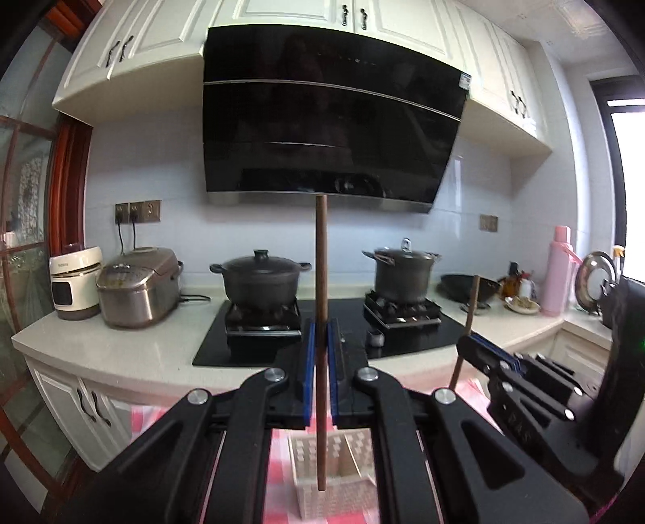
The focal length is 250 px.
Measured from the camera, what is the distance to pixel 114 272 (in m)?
0.554

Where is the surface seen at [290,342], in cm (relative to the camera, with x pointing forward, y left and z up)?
(62.9, 8.0, -20.3)

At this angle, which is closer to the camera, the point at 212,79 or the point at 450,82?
the point at 212,79

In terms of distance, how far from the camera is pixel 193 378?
43.2 cm

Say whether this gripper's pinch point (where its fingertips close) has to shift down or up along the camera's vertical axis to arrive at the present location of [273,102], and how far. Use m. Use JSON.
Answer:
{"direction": "up", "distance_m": 0.532}

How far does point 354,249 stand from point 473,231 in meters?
0.704

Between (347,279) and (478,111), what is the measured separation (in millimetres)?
951

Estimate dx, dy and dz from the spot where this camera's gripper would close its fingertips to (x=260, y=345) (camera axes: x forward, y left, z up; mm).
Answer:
(471, 155, -170)

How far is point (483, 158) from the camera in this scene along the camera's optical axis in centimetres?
110.6

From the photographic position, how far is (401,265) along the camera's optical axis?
0.723 meters

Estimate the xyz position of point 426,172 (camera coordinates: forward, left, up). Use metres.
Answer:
(0.865, -0.410, 0.364)

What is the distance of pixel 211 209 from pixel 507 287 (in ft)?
4.518

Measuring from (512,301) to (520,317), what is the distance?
12.2cm

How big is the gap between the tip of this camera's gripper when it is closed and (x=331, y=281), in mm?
939

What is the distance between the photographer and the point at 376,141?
2.514 feet

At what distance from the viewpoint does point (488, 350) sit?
14.3 cm

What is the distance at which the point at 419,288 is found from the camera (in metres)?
0.740

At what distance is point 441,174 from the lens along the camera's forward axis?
2.868ft

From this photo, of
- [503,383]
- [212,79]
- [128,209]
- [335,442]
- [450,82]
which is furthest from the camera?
[128,209]

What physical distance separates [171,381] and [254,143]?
2.335 feet

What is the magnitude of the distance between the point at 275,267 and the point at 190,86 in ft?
2.429

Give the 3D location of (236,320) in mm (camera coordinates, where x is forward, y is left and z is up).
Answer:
(637, 232, -149)

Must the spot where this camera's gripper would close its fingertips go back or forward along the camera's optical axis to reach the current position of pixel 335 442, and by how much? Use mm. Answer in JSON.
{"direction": "forward", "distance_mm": 147}

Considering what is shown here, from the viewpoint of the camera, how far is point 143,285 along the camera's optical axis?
580 millimetres

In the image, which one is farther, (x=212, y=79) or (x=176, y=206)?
(x=176, y=206)

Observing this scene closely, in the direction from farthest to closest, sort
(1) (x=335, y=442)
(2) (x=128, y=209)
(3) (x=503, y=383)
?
(2) (x=128, y=209), (1) (x=335, y=442), (3) (x=503, y=383)

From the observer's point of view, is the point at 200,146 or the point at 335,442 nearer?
the point at 335,442
